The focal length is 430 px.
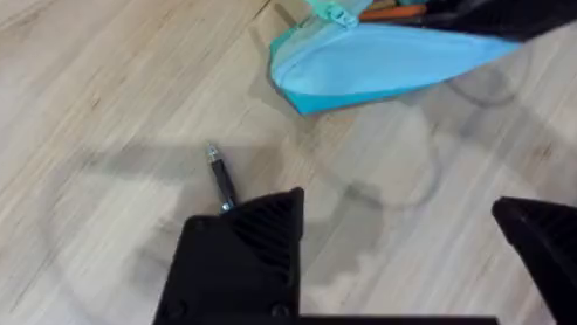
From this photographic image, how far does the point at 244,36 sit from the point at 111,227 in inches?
8.19

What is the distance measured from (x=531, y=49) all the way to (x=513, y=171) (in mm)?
143

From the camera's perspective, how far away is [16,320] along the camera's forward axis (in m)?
0.34

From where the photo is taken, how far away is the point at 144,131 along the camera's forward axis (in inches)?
14.92

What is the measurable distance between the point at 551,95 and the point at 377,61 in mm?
253

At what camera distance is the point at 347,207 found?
41.2 centimetres

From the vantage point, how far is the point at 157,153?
37.9 cm

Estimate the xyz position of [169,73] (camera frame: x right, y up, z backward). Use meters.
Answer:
(-0.107, 0.080, -0.388)

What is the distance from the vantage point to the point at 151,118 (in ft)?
1.25

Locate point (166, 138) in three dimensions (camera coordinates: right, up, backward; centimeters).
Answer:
(-10.7, 2.1, -38.2)

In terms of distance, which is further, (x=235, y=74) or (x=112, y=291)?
(x=235, y=74)

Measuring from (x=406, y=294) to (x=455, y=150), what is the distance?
0.517ft

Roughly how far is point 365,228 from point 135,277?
0.21 metres

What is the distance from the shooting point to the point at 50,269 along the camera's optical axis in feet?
1.16

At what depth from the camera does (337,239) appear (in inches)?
16.03

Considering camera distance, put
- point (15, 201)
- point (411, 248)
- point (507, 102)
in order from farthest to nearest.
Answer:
point (507, 102) > point (411, 248) > point (15, 201)

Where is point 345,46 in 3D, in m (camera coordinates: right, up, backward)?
(0.045, 0.092, -0.336)

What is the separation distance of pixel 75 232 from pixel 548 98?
1.650 feet

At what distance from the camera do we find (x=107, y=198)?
14.47 inches

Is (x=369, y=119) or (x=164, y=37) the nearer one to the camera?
(x=164, y=37)

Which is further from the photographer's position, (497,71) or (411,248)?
(497,71)

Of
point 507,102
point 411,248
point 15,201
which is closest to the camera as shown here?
point 15,201

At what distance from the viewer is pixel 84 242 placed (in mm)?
361
